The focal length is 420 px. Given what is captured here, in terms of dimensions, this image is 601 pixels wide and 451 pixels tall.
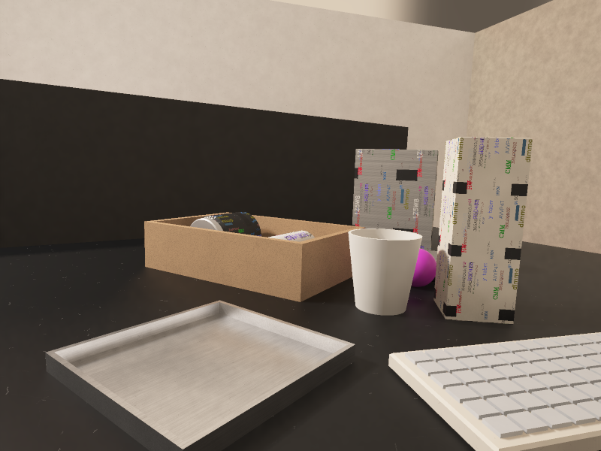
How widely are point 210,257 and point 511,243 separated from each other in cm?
39.2

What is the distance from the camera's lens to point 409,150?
2.617 ft

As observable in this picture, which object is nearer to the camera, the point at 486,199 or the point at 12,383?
the point at 12,383

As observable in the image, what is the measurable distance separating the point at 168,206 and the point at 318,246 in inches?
20.86

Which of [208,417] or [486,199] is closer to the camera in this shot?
[208,417]

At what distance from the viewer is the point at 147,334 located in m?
0.40

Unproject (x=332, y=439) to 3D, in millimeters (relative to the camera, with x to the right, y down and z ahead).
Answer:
(20, 135, 263)

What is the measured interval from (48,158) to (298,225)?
515mm

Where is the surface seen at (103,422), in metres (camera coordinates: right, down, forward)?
(-0.129, 0.129, 0.273)

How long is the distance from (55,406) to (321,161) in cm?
98.4

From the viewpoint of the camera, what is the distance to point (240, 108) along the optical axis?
3.386 ft

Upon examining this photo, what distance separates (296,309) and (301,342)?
0.337ft

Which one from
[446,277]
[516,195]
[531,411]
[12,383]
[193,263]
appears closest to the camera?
[531,411]

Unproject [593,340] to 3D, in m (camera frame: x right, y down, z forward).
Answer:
(0.276, 0.108, 0.392)

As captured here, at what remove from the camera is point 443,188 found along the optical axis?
1.724 ft

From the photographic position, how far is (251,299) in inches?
21.00

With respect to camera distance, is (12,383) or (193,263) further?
(193,263)

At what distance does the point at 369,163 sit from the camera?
2.709 ft

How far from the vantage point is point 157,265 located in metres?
0.67

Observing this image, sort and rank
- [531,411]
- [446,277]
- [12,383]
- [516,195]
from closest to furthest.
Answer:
[531,411] < [12,383] < [516,195] < [446,277]

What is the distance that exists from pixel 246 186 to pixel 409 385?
0.81 meters

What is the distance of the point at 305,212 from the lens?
3.888ft

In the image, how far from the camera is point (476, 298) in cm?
47.4
